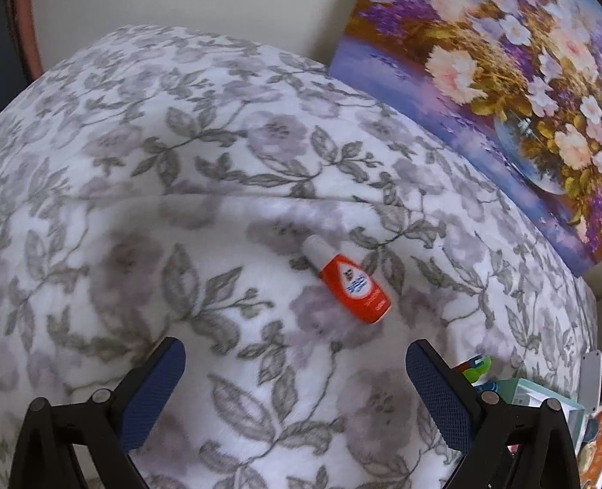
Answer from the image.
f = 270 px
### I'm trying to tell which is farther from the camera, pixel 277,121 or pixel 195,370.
pixel 277,121

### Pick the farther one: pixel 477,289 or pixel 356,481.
pixel 477,289

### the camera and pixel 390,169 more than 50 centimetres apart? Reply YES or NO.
NO

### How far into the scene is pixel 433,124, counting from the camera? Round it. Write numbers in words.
thirty centimetres

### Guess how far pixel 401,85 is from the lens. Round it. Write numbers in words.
twenty-nine centimetres

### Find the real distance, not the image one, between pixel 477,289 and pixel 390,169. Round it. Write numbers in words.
fifteen centimetres

